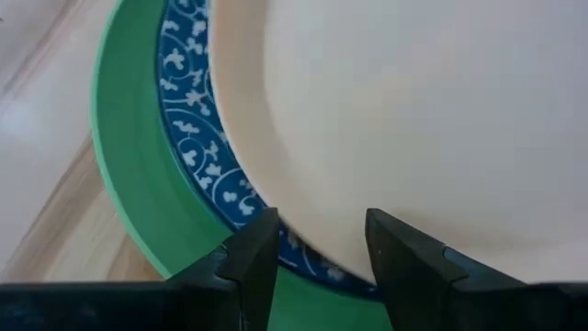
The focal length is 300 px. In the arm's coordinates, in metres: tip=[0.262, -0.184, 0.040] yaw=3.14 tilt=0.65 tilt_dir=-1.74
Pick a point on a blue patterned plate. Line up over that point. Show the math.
Blue patterned plate: pixel (198, 156)
Where the gripper would land: (321, 221)
Error right in the picture ≈ -0.050 m
Error up in the picture ≈ 0.028 m
Picture right, in the arm's axes = (cos(yaw), sin(yaw)) = (cos(3.14), sin(3.14)) = (-1.000, 0.002)
Picture up, in the arm's axes = (-sin(yaw), cos(yaw)) = (-0.002, -1.000)
Move = error right * picture right + error up * picture up = -0.050 * (-1.000, 0.002) + 0.028 * (-0.002, -1.000) = (0.050, -0.028) m
New position = tip + move = (0.262, -0.184) + (0.050, -0.028) = (0.312, -0.212) m
Distance to move = sqrt(0.050^2 + (-0.028)^2) = 0.057 m
Lined up to begin with (within 0.02 m)? 0.057 >= 0.02, so no
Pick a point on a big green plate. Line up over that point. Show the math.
Big green plate: pixel (128, 185)
Where the gripper would land: (321, 221)
Error right in the picture ≈ -0.076 m
Error up in the picture ≈ 0.014 m
Picture right, in the arm's axes = (cos(yaw), sin(yaw)) = (cos(3.14), sin(3.14)) = (-1.000, 0.002)
Picture up, in the arm's axes = (-sin(yaw), cos(yaw)) = (-0.002, -1.000)
Move = error right * picture right + error up * picture up = -0.076 * (-1.000, 0.002) + 0.014 * (-0.002, -1.000) = (0.076, -0.014) m
New position = tip + move = (0.262, -0.184) + (0.076, -0.014) = (0.338, -0.198) m
Distance to move = sqrt(0.076^2 + (-0.014)^2) = 0.077 m
Lined up to begin with (within 0.02 m)? 0.077 >= 0.02, so no
